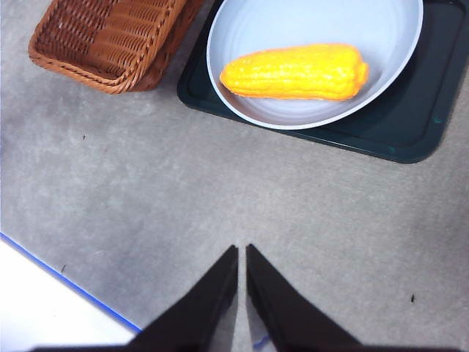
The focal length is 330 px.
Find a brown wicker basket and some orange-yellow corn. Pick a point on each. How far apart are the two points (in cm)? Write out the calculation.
Brown wicker basket: at (116, 45), depth: about 43.0 cm
Orange-yellow corn: at (315, 71), depth: about 27.3 cm
Difference in the image plane: about 23.7 cm
Depth difference = 43.0 - 27.3 = 15.7 cm
Total distance = sqrt(difference in the image plane^2 + depth difference^2) = sqrt(23.7^2 + 15.7^2) = 28.4 cm
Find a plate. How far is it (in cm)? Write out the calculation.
Location: (383, 27)
Edge pixels: (207, 64), (405, 64)
Apparent size = 405 - 207 = 198 px
Actual size: about 18.2 cm
Depth = focal length * actual size / apparent size = 330 * 18.2 / 198 = 30.3 cm
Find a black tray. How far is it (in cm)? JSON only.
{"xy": [399, 128], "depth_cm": 28.0}
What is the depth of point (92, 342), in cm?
33.4
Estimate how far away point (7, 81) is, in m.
0.52
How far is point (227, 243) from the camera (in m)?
0.31
